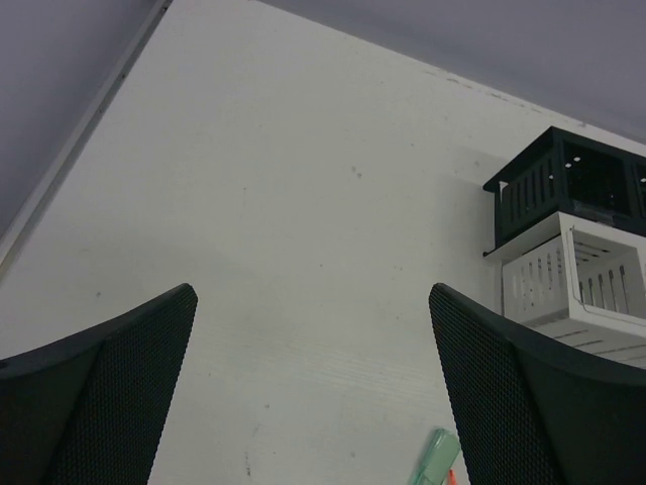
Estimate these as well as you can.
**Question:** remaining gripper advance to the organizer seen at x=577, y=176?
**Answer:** 286 millimetres

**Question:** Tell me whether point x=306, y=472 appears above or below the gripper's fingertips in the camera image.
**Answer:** Below

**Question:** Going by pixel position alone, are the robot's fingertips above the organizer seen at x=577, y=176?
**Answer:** No

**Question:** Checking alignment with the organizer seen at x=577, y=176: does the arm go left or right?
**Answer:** Right

